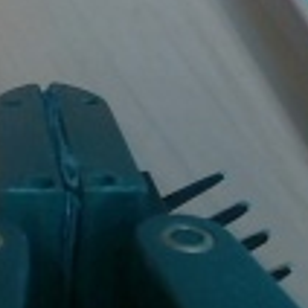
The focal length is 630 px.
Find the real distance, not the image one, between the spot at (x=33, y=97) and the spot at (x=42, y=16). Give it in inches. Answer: 1.0 inches
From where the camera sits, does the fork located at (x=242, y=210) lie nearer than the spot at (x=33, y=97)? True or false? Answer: false
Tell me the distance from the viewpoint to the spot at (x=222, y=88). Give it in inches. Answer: 5.1 inches
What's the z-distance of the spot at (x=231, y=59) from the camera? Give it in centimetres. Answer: 13.3 centimetres
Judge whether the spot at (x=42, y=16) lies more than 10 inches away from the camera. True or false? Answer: false
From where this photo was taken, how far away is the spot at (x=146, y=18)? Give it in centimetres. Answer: 12.7 centimetres
